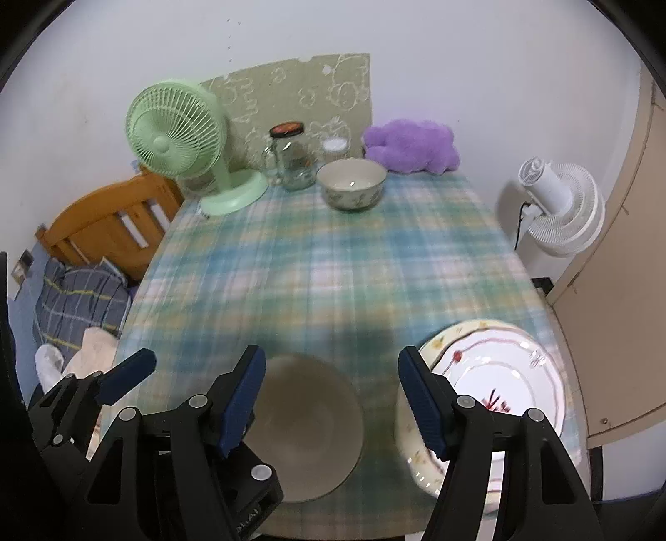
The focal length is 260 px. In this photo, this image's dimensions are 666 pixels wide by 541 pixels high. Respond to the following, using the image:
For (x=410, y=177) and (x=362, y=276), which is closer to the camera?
(x=362, y=276)

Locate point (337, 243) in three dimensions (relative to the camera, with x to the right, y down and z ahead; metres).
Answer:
(0.010, -0.068, 0.416)

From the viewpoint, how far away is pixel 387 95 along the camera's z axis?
0.464m

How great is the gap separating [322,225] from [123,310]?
2.704ft

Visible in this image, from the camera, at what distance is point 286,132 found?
418mm

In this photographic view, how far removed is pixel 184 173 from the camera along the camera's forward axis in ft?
1.305

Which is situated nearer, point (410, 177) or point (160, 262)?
point (160, 262)

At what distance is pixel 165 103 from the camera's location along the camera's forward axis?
26.6 centimetres

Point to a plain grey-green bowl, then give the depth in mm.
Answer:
(308,424), 197 mm

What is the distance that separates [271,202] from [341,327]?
32.5cm

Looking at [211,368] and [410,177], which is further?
[410,177]

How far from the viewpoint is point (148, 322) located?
35.5 centimetres

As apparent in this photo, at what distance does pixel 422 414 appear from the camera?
0.245 ft

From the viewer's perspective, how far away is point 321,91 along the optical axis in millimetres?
459

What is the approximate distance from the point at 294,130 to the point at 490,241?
0.416 metres

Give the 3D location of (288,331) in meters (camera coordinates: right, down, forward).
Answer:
(-0.056, 0.060, 0.329)

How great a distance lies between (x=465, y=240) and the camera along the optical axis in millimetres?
396

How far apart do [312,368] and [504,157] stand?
77.4cm
